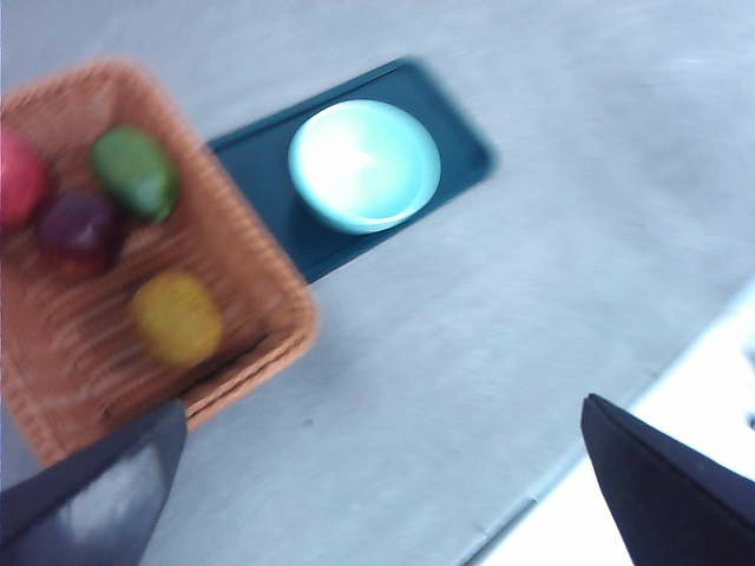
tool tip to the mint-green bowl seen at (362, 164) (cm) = 41.1
